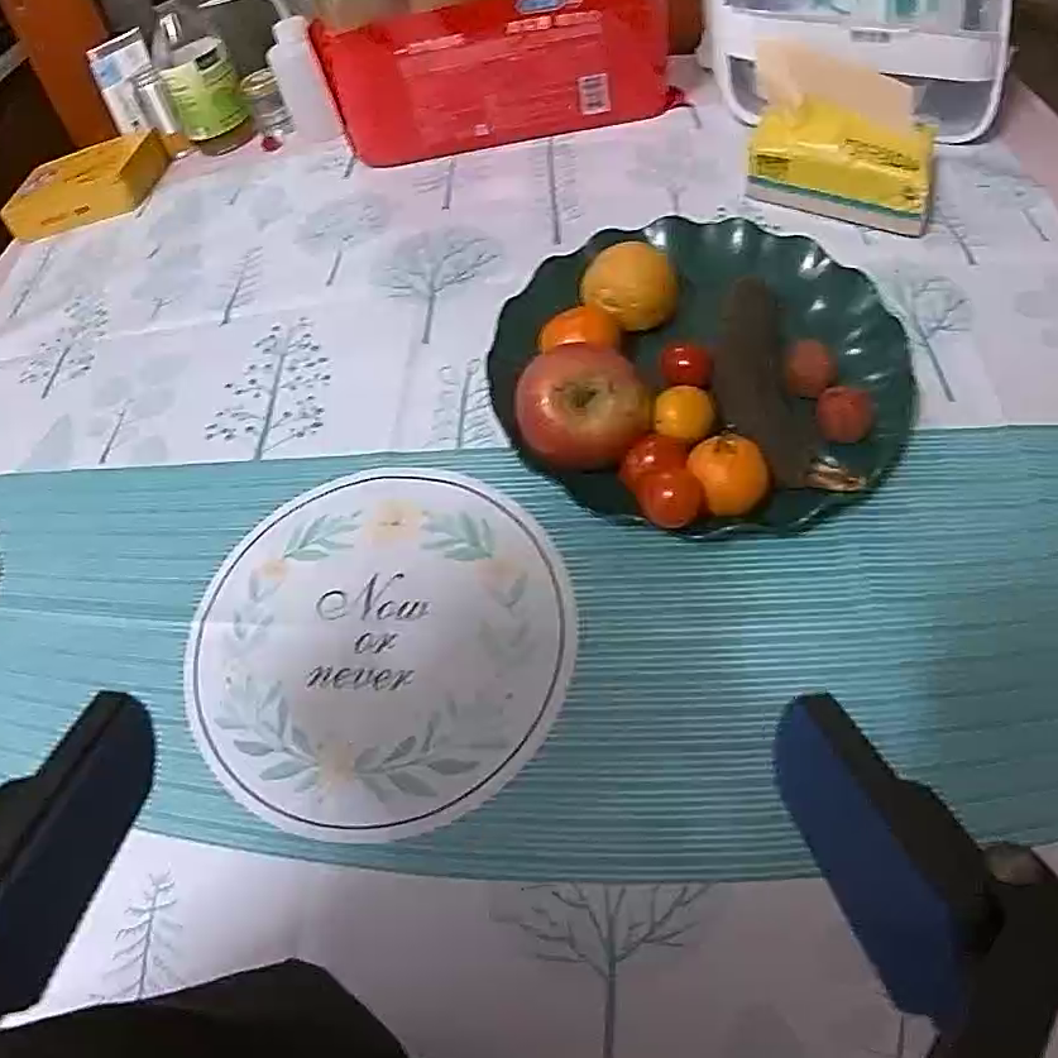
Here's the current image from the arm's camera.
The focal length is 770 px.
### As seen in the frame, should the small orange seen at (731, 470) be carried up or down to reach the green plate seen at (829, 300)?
up

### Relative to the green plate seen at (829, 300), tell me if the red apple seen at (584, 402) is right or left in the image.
left

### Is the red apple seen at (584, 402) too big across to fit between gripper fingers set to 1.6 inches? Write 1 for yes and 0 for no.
1

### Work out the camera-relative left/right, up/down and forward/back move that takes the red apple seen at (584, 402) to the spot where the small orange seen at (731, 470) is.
right 2.6 inches; down 1.3 inches; back 1.0 inches

